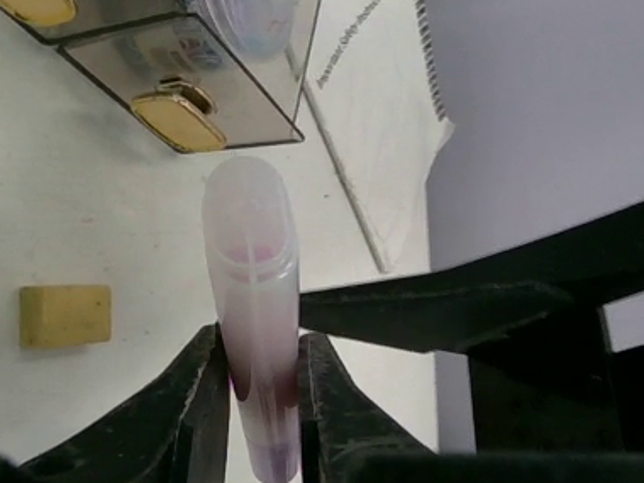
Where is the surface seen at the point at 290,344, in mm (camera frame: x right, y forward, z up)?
(-6, 125, -20)

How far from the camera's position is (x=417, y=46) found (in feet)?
1.817

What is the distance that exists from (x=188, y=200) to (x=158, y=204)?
2.1cm

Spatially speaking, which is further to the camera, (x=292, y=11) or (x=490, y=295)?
(x=292, y=11)

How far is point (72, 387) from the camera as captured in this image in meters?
0.248

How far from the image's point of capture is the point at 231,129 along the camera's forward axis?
280 millimetres

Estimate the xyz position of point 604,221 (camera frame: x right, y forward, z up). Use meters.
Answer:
(0.073, 0.176, 0.005)

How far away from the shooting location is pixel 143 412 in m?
0.093

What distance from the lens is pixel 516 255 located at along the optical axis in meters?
0.179

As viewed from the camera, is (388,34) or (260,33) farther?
(388,34)

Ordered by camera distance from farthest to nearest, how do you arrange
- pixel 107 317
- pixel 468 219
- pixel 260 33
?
pixel 468 219, pixel 260 33, pixel 107 317

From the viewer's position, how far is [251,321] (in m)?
0.118

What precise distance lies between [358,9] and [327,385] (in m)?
0.420

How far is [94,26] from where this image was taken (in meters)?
0.228

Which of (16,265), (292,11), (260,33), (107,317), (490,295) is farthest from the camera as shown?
(292,11)

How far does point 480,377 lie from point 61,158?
171 mm

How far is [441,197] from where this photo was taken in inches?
26.30

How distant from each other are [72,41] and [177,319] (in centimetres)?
12.9

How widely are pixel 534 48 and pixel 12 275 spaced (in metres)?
0.527

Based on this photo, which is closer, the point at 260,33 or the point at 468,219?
the point at 260,33

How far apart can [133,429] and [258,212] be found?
37 mm

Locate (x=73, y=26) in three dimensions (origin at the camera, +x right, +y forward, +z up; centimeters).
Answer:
(-8.6, 23.0, 7.5)

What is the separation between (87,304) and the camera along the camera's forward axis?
9.48 inches
